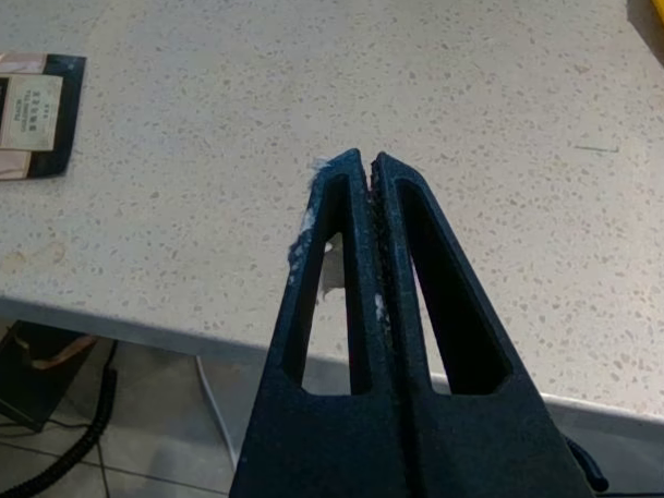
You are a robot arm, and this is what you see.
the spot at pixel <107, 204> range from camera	39.0cm
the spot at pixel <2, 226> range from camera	38.5cm
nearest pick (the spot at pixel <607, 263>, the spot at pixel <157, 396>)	the spot at pixel <607, 263>
